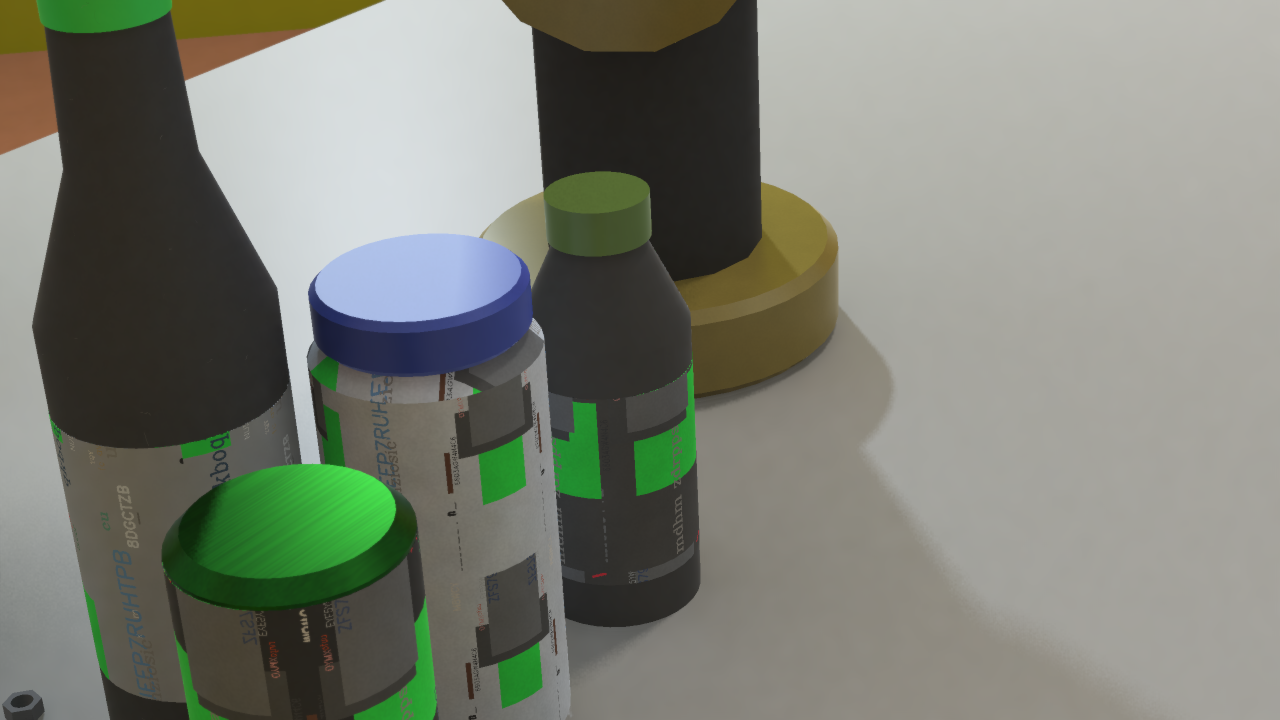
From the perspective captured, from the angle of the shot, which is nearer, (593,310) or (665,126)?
(593,310)

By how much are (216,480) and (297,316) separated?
1.051 feet

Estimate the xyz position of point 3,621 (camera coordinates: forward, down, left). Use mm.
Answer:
(653, 80, 196)

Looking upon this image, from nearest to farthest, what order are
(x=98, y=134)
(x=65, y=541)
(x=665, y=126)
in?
(x=98, y=134)
(x=65, y=541)
(x=665, y=126)

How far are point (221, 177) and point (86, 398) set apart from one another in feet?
1.548

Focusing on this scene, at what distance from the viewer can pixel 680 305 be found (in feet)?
1.998

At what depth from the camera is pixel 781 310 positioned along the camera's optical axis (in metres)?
0.756

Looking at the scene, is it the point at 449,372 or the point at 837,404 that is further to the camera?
the point at 837,404

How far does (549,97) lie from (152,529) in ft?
0.928

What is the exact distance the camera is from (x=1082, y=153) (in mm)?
944

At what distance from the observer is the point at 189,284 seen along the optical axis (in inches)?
19.71

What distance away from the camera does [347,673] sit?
431 mm

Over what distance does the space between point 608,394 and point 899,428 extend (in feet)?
0.550

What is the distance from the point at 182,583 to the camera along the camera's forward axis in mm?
428

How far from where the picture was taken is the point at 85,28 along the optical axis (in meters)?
0.477

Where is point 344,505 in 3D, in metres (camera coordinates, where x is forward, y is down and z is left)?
(0.445, 0.030, 0.062)

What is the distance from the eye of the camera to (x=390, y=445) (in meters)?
0.522
